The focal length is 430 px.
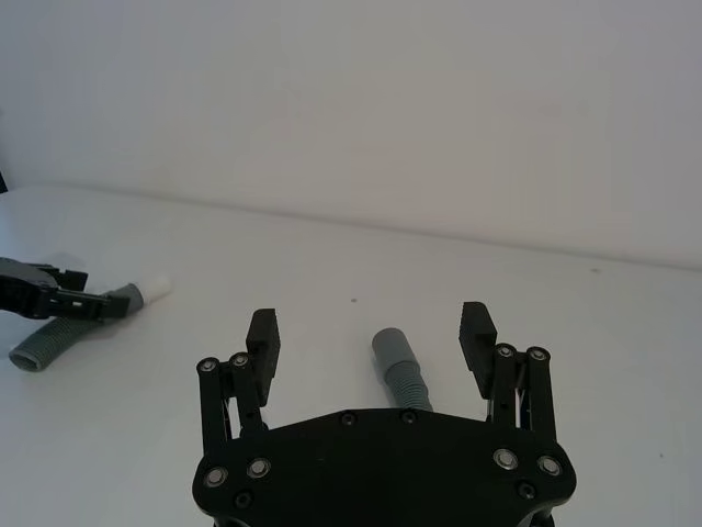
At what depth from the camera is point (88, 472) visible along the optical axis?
0.25 meters

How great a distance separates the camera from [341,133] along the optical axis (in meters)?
0.48

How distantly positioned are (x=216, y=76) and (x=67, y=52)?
19.5 centimetres

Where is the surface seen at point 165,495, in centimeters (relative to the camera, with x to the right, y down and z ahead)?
(-10.7, 13.2, 24.3)

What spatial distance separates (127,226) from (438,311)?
0.39m

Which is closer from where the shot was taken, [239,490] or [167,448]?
[239,490]

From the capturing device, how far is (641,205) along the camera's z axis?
1.457 ft

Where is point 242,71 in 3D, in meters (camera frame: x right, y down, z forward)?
(-0.122, -0.213, 0.477)

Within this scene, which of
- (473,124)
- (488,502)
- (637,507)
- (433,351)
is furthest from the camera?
(473,124)

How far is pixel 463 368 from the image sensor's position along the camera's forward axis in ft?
1.09

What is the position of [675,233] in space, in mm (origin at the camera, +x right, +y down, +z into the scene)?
(339, -31, 449)

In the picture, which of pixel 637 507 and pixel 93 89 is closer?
pixel 637 507

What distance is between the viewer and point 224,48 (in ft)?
1.54

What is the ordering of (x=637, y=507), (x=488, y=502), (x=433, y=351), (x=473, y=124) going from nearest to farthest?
1. (x=488, y=502)
2. (x=637, y=507)
3. (x=433, y=351)
4. (x=473, y=124)

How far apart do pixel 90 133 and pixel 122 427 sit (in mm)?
446

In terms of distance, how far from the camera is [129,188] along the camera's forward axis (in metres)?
0.60

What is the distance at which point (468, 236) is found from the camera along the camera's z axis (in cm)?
51.0

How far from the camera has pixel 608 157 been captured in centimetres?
42.8

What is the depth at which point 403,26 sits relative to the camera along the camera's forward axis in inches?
16.24

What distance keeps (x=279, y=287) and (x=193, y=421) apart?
16.4 centimetres

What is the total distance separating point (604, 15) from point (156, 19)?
1.471ft

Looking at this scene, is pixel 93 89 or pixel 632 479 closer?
pixel 632 479

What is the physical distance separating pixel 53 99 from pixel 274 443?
2.068 ft
